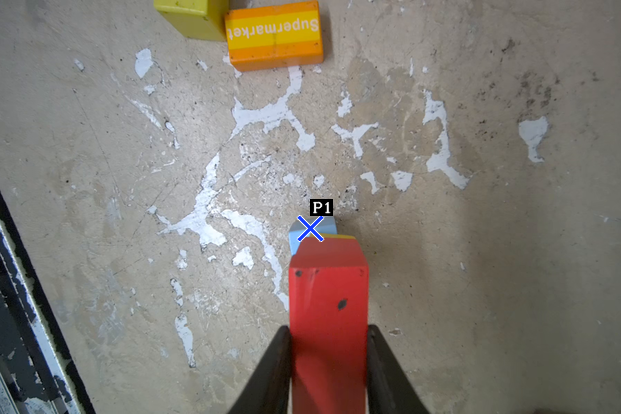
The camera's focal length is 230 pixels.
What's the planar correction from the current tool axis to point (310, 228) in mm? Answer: Left by 8 mm, up by 12 mm
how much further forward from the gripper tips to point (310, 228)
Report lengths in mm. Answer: ~60 mm
